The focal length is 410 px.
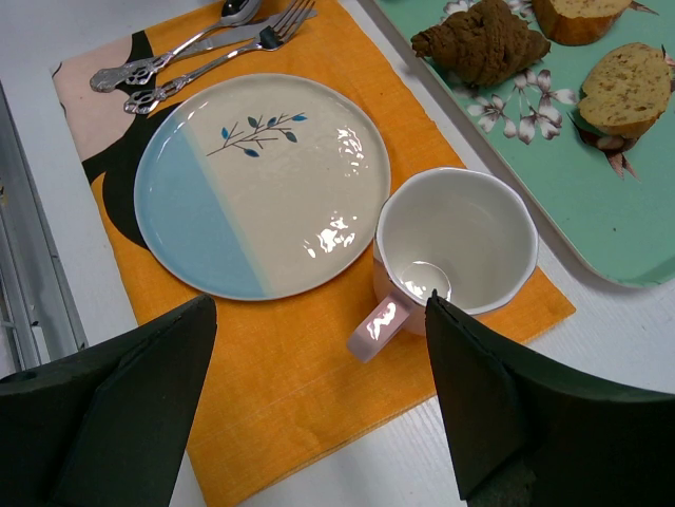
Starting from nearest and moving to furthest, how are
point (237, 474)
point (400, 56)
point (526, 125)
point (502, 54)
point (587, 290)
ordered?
point (237, 474)
point (587, 290)
point (502, 54)
point (526, 125)
point (400, 56)

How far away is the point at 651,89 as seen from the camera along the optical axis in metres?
0.33

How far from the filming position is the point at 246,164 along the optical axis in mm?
350

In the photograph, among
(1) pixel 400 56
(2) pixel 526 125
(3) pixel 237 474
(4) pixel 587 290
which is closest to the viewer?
(3) pixel 237 474

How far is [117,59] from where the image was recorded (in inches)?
15.64

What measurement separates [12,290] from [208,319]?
284mm

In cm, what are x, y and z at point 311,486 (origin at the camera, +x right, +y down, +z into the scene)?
(-1.8, 15.1, 27.4)

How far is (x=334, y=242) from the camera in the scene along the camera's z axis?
324mm

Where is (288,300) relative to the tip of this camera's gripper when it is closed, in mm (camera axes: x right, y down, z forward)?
(-31, 14, 162)

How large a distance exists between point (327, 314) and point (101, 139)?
0.849 ft

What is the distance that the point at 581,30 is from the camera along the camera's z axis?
0.38 m

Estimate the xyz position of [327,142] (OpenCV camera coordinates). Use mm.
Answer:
(-9, -101, 356)

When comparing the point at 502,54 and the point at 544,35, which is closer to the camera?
the point at 502,54

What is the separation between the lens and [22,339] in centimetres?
31.0

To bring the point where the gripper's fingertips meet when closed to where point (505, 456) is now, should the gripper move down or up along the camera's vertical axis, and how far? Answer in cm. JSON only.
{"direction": "down", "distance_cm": 2.4}

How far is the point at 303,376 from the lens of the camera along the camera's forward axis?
292 mm

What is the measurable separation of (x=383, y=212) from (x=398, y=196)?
0.51 inches

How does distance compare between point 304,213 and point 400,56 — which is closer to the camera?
point 304,213

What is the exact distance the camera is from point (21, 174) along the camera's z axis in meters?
0.36

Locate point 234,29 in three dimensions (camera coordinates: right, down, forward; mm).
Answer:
(-103, -229, 406)

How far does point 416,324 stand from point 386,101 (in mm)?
213

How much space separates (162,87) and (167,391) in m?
0.36

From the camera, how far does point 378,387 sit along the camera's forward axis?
29.0 cm

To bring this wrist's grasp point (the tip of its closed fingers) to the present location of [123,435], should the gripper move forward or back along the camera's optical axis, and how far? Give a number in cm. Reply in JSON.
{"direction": "back", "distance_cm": 6.8}

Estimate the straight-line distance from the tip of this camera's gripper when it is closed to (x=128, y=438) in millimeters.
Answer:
78

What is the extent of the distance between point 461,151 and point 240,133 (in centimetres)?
19.3
